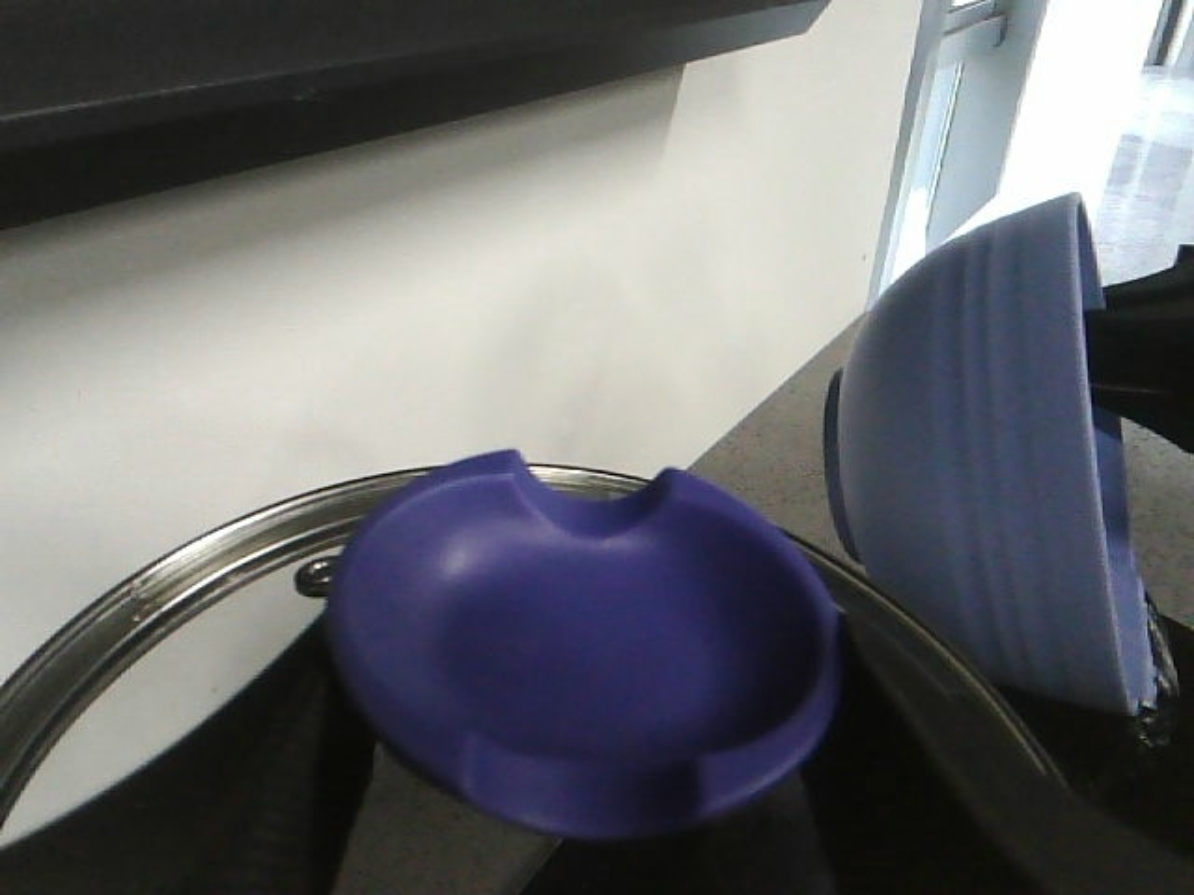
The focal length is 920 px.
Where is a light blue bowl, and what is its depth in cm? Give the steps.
Pixel: (976, 465)
Edges: (945, 247), (1006, 683)
Span in the image = √((1006 - 945)² + (683 - 247)²) = 440 px
True span ≈ 11.6 cm
Depth = focal length · true span / span in the image = 920 · 11.6 / 440 = 24.3 cm
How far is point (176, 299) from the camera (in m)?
0.283
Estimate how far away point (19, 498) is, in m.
0.261
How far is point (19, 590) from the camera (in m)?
0.269
